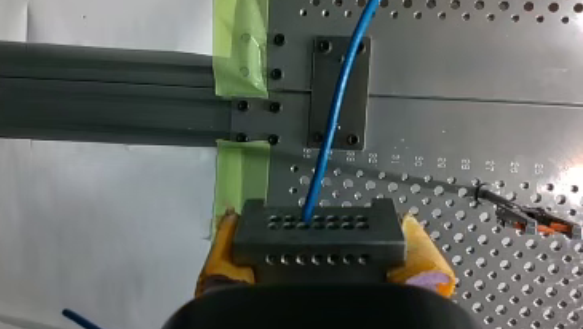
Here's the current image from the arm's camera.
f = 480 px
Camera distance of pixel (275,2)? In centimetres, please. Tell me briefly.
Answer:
Relative to the camera, pixel (275,2) sits at a depth of 43.4 centimetres.
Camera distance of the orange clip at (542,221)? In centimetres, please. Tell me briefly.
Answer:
Relative to the camera, the orange clip at (542,221) sits at a depth of 27.8 centimetres.
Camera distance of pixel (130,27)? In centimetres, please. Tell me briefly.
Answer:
Relative to the camera, pixel (130,27) sits at a depth of 45.6 centimetres.
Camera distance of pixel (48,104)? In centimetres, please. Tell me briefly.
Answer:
Relative to the camera, pixel (48,104) sits at a depth of 48.4 centimetres.
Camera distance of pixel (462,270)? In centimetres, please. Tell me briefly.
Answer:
Relative to the camera, pixel (462,270) sits at a depth of 41.9 centimetres.
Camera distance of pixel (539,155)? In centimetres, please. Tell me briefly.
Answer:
Relative to the camera, pixel (539,155) sits at a depth of 40.4 centimetres.
